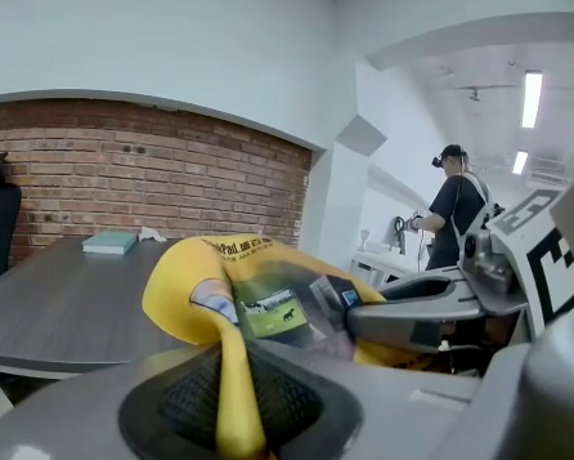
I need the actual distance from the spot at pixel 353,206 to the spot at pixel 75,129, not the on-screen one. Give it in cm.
About 173.7 centimetres.
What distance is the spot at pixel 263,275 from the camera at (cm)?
Maybe 16.9 centimetres.
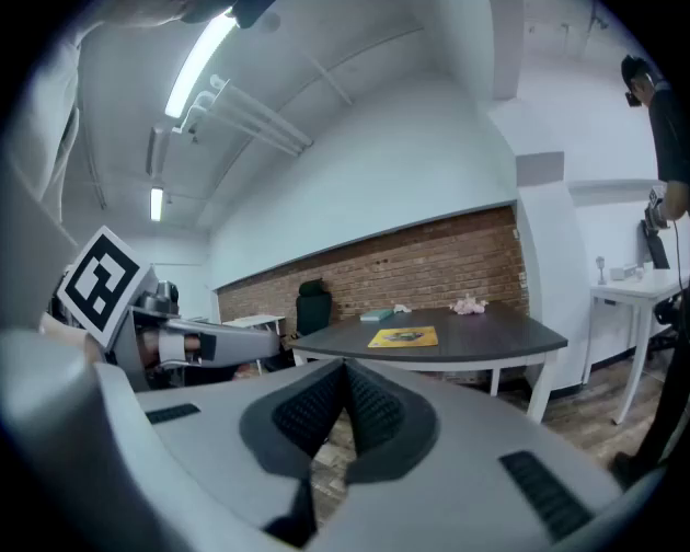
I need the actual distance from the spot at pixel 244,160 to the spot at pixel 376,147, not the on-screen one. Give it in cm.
About 211.6 centimetres.
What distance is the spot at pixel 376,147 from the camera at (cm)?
Maybe 127.3 centimetres.
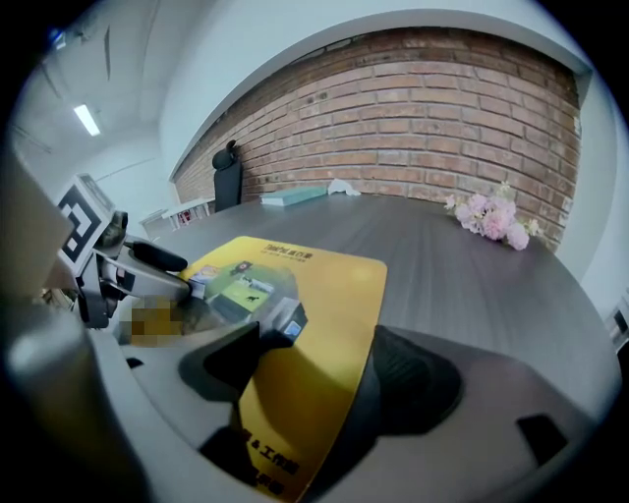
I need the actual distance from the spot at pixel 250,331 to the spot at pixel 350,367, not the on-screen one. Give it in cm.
About 7.1 centimetres.
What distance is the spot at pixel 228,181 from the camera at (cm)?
Maybe 87.9 centimetres.
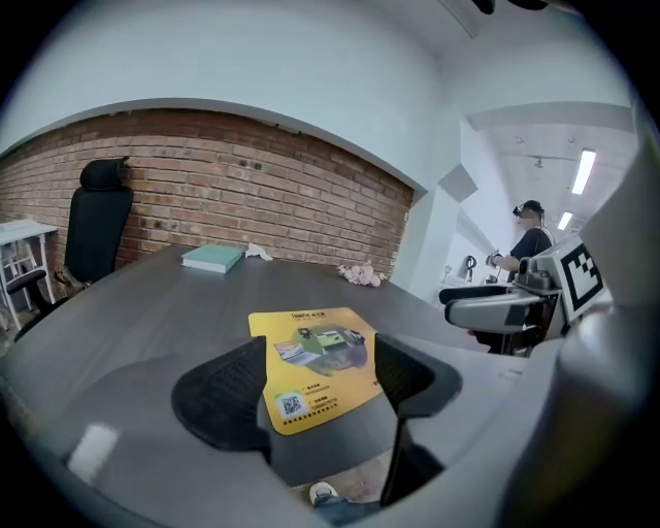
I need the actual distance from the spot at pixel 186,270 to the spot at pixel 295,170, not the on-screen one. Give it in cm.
About 65.8 centimetres.
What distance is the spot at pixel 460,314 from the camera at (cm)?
Maybe 11.9 centimetres.
